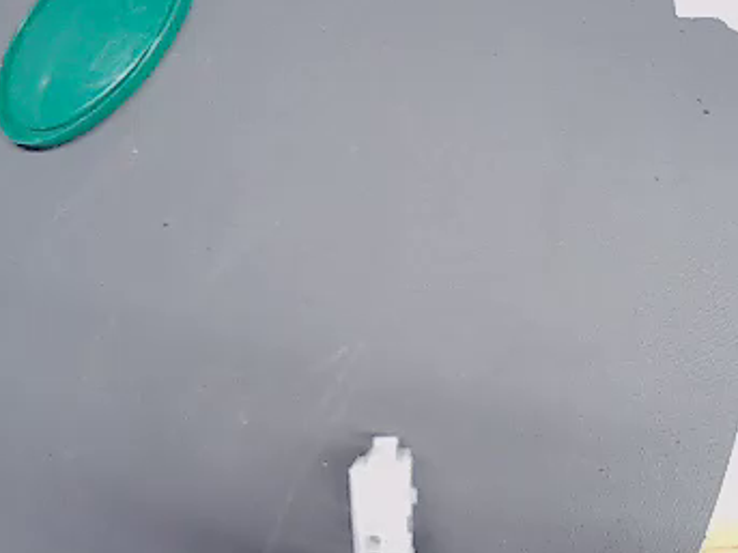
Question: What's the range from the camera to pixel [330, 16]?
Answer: around 14.6 centimeters

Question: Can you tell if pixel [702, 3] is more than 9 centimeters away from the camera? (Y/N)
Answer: Y

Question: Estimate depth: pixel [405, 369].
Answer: around 13.7 centimeters

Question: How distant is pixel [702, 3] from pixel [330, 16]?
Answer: around 11.1 centimeters

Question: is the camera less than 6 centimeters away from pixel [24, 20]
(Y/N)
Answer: N

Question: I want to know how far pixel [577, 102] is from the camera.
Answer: around 13.6 centimeters

